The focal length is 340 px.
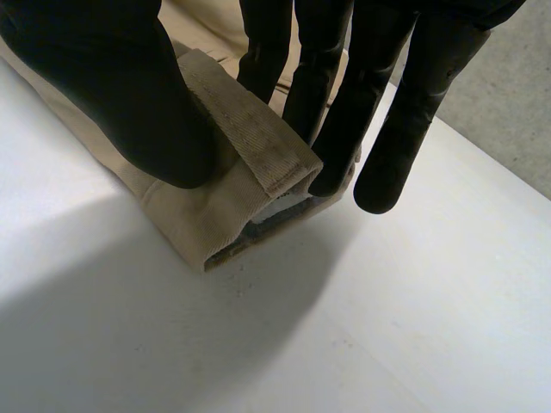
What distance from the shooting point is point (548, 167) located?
52.4 cm

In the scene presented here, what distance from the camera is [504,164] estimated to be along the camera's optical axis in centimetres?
55.2

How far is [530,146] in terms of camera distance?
52.7cm

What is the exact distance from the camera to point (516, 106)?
52.0 centimetres

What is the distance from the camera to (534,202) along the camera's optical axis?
482 millimetres

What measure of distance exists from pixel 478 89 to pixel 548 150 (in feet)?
0.46

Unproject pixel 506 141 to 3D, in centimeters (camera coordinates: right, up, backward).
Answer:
(37.8, 10.0, -54.2)

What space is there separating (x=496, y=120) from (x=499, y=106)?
0.02 meters

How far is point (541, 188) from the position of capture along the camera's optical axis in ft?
1.75

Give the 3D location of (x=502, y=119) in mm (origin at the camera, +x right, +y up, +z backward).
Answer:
(366, 135, -535)

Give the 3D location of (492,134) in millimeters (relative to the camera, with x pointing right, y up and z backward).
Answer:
(359, 113, -549)

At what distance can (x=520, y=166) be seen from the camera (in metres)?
0.54

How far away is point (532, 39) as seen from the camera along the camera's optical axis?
1.593 feet

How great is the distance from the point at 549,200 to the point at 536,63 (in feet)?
0.70

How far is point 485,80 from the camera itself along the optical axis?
530mm
